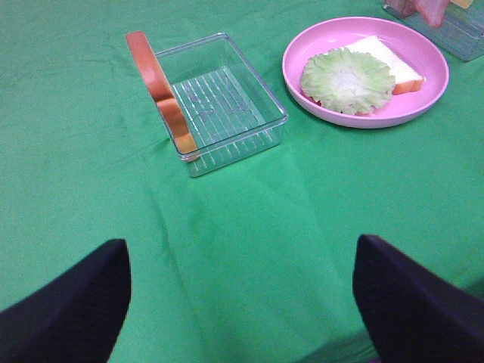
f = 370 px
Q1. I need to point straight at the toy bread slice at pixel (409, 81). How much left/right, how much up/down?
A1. Correction is 222mm right and 2mm up.

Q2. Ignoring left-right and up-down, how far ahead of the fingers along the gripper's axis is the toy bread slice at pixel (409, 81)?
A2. Close to 384mm.

